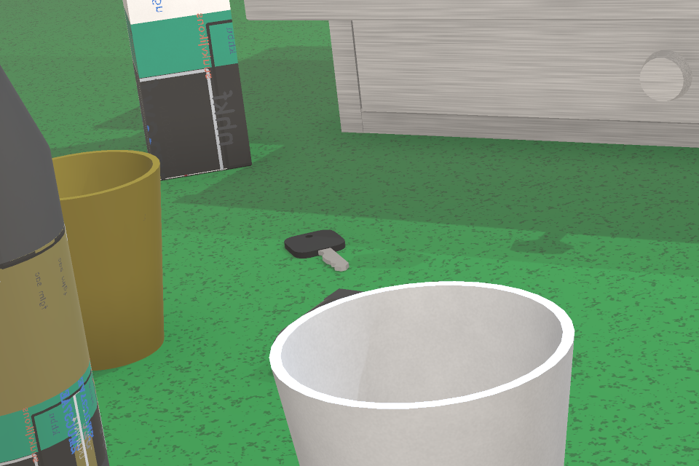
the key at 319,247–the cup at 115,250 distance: 14.9 centimeters.
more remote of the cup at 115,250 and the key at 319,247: The key.
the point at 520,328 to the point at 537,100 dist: 45.0 centimeters.
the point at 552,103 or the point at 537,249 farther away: The point at 552,103.
